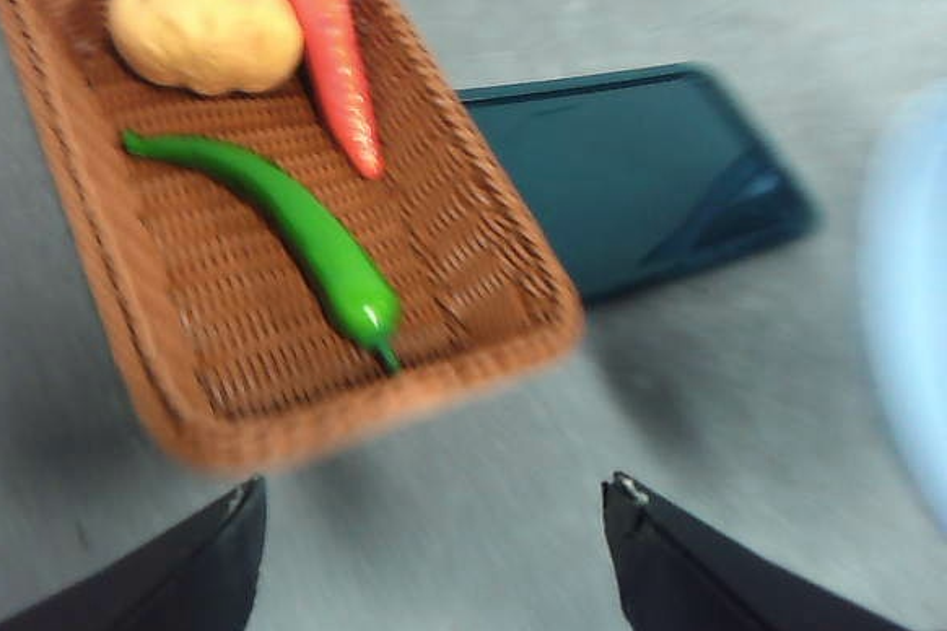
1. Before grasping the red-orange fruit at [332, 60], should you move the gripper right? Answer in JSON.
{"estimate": false}
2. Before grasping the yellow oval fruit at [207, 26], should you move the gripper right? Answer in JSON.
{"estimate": false}
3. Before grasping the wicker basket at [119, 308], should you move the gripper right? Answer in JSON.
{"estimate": false}
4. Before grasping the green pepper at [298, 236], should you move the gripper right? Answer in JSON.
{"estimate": false}
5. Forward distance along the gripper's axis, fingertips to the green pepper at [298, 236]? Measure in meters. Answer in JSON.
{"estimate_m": 0.237}
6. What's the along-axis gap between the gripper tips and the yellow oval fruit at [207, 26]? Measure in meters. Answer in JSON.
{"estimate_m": 0.288}
